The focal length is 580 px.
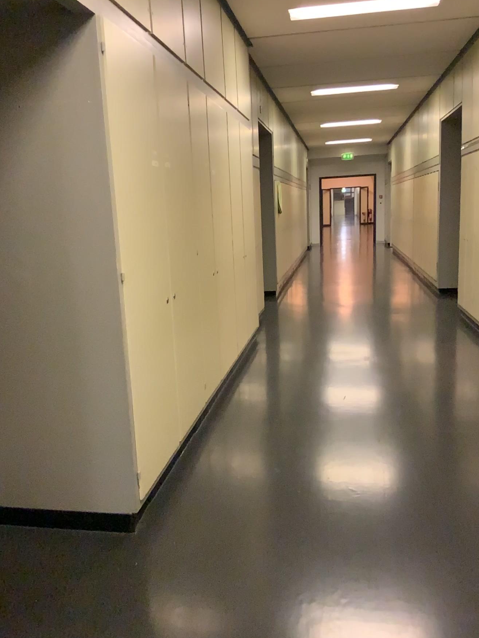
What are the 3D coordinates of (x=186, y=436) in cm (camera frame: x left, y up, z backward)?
(32, -71, -355)

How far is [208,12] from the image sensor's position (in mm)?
4084

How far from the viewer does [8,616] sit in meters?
2.08

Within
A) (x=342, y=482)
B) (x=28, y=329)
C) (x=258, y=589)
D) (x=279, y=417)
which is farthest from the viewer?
(x=279, y=417)

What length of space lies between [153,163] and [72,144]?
0.58 m

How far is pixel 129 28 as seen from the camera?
2.41m

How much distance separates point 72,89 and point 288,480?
2.09 meters

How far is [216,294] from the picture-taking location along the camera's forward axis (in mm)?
4273

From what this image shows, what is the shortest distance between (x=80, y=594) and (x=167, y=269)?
155 centimetres

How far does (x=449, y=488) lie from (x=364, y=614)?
3.43 feet

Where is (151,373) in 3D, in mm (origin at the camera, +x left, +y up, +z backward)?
(417, -257, -2748)

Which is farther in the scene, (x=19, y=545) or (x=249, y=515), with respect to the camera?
(x=249, y=515)

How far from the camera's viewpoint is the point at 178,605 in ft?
6.90

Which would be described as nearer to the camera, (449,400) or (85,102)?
(85,102)

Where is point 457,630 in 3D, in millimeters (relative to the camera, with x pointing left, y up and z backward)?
(-718, -1026, -1947)

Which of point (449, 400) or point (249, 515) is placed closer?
point (249, 515)

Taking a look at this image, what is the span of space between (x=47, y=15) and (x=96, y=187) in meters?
0.66

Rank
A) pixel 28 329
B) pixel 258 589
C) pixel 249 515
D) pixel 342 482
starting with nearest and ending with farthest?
pixel 258 589
pixel 28 329
pixel 249 515
pixel 342 482

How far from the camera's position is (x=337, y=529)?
2.54 metres

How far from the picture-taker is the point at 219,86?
4462 mm

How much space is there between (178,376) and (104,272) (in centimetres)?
100

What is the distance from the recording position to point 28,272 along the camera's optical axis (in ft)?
7.93

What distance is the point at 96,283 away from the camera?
2383 mm
